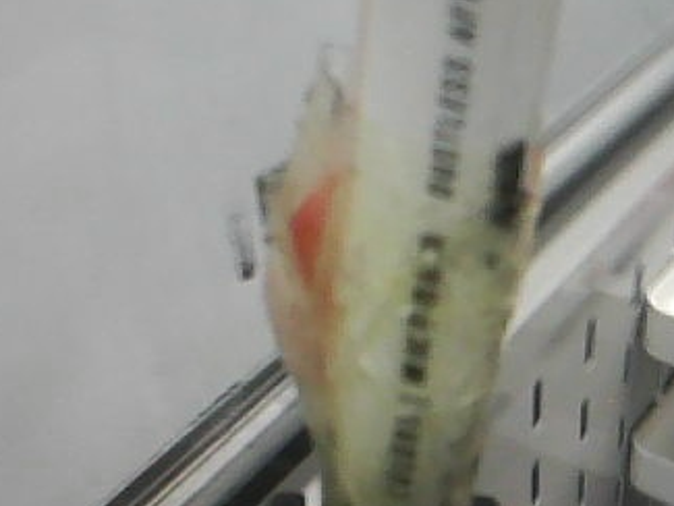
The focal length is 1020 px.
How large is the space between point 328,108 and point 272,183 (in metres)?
0.098

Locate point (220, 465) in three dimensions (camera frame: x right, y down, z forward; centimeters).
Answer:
(-2.3, 4.2, 20.4)

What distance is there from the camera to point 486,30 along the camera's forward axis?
69 mm

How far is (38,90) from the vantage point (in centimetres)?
14.9

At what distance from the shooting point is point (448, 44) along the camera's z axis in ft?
0.228

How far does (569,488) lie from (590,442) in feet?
0.069

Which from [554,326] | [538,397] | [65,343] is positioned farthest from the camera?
[538,397]

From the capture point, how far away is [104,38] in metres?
0.155

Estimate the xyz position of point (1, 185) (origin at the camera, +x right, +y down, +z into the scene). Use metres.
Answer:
(-0.048, -0.010, 0.149)

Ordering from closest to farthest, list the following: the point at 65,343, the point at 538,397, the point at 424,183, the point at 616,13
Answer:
the point at 424,183
the point at 65,343
the point at 616,13
the point at 538,397

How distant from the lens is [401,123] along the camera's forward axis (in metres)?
0.073

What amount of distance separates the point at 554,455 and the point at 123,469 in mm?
243

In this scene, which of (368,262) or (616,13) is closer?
(368,262)

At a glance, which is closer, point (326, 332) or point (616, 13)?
point (326, 332)

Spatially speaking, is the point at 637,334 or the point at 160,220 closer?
the point at 160,220

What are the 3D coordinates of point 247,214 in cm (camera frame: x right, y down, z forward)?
(-1.7, -0.7, 19.2)

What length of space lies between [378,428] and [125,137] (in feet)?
0.302

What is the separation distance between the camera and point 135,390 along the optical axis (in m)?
0.183

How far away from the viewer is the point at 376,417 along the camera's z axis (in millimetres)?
86

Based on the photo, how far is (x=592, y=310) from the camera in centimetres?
37.7

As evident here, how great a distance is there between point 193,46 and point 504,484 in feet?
0.779

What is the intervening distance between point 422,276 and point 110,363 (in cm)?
10.9

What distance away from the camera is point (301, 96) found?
0.639 ft
